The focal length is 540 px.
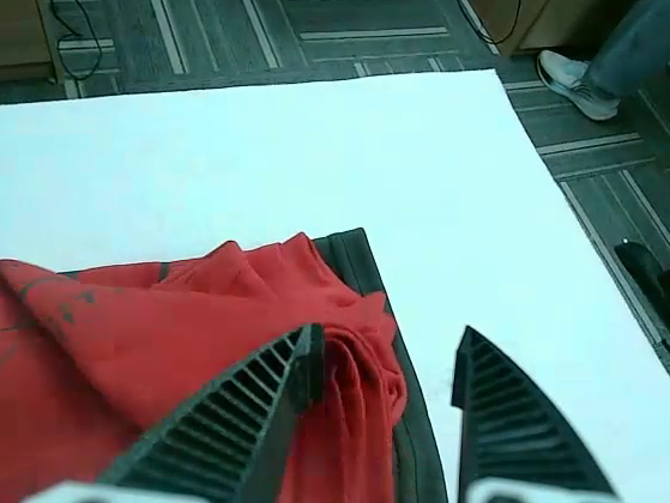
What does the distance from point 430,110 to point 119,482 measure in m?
0.363

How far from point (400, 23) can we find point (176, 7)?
63.3 cm

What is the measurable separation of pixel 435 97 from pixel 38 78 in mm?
1116

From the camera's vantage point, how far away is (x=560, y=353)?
0.324m

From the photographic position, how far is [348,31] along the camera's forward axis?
5.088 ft

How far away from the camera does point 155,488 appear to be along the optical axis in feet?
0.269

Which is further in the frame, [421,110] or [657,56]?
[657,56]

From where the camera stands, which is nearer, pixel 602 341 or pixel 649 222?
pixel 602 341

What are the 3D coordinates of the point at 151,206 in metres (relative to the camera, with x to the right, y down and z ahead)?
(-0.105, -0.026, 0.315)

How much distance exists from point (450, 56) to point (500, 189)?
52.83 inches

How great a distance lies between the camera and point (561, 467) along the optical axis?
0.272ft

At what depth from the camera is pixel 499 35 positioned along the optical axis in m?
1.651

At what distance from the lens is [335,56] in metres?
1.489

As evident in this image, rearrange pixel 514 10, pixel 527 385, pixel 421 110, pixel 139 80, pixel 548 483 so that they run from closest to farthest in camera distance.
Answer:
pixel 548 483 → pixel 527 385 → pixel 421 110 → pixel 139 80 → pixel 514 10

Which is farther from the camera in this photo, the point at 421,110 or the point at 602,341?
the point at 421,110

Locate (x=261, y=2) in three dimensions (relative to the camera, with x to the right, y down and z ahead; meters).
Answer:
(-0.201, -0.688, 1.530)

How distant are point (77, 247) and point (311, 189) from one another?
0.448 ft

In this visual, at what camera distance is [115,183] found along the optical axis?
0.318 m

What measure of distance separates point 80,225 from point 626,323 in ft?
1.102

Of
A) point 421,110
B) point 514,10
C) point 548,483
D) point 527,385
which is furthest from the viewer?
point 514,10

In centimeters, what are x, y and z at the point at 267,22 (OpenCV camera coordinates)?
(-18.1, -62.4, 149.9)

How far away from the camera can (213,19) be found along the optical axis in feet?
4.776

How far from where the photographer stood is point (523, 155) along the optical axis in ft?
1.312
